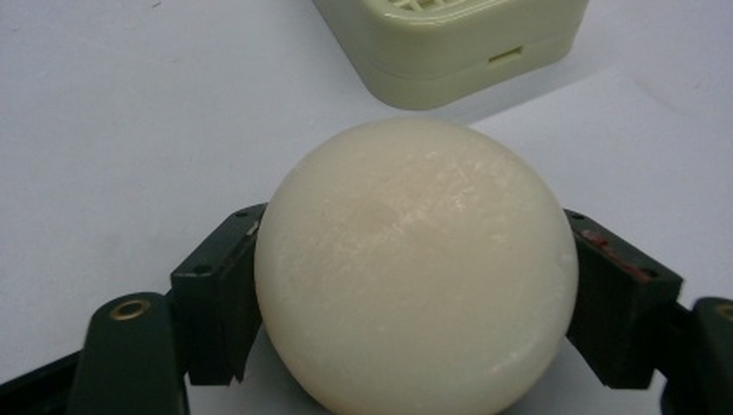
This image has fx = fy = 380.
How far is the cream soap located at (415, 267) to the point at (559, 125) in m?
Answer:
0.094
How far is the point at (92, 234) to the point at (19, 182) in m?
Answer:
0.038
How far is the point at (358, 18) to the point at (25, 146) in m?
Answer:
0.128
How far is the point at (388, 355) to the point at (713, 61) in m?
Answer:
0.168
